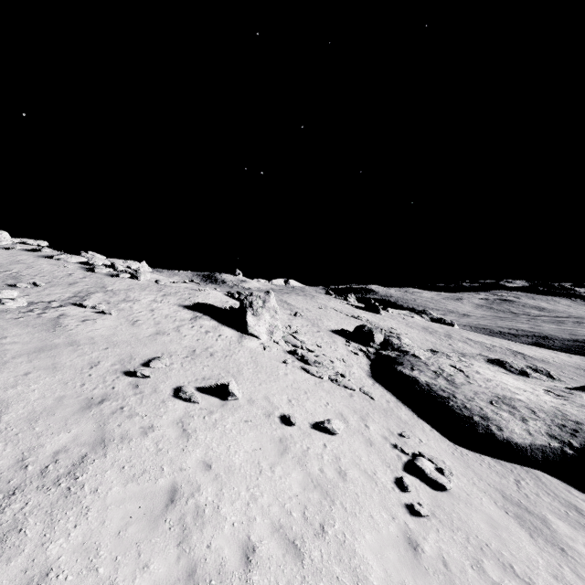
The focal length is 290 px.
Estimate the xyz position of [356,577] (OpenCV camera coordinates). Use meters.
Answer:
(1.33, 5.94, 6.10)

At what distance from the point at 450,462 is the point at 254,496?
30.8 feet

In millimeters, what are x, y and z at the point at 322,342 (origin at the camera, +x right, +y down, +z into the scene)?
(2482, 4162, 24438)

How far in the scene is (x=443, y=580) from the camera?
6.60 meters

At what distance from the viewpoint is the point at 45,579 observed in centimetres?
459

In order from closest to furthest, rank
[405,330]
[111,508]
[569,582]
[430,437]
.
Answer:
[111,508] < [569,582] < [430,437] < [405,330]

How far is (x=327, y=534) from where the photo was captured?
22.6ft

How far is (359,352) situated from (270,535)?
788 inches

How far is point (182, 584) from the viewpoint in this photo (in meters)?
5.02

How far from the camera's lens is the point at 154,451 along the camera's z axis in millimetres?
7723

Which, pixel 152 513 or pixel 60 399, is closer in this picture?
pixel 152 513

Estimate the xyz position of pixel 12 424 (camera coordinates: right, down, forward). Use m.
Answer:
(-6.99, 3.29, 7.29)

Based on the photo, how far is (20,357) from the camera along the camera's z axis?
33.2ft

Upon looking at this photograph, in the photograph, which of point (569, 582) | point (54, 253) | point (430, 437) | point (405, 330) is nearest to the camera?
point (569, 582)

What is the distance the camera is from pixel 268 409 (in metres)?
11.6

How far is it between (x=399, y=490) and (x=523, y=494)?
607 cm

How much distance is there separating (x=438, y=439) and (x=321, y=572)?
10.8 meters

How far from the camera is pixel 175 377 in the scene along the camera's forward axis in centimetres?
1160

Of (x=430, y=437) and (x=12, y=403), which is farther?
(x=430, y=437)

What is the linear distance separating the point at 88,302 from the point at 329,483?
15.8 m

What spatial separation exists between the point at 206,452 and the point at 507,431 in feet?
50.2

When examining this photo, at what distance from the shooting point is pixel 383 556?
6.81m

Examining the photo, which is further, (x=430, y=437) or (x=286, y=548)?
(x=430, y=437)
